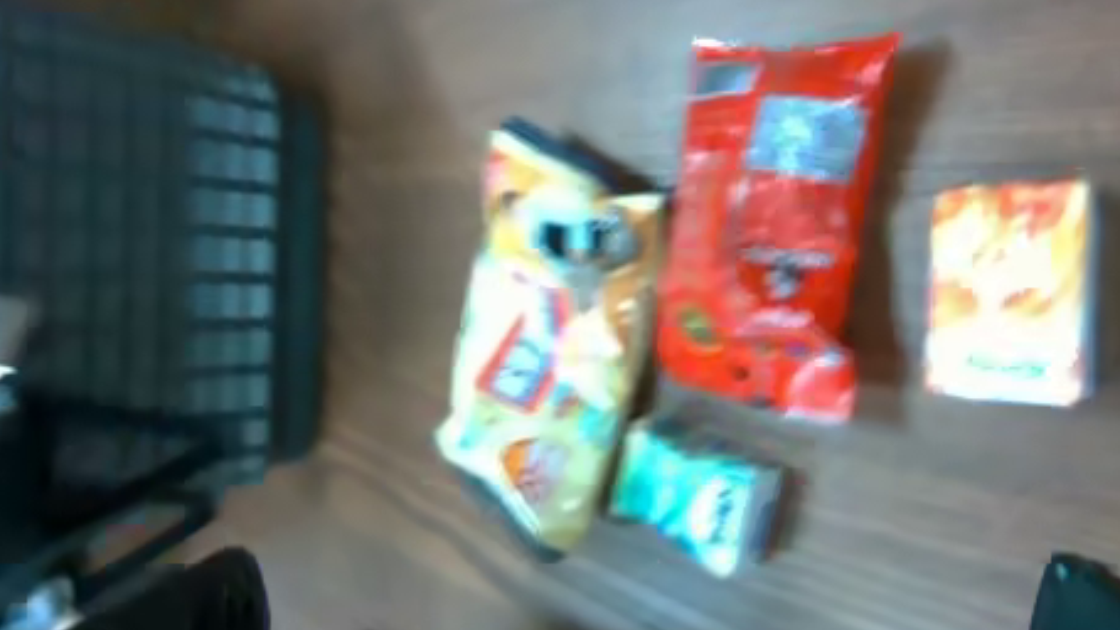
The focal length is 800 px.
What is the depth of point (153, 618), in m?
0.07
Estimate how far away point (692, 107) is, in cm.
36.7
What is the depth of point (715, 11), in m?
0.39
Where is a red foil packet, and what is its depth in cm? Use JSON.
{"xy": [786, 102], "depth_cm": 32.1}
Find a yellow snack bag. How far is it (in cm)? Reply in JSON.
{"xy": [555, 323], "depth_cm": 43.6}
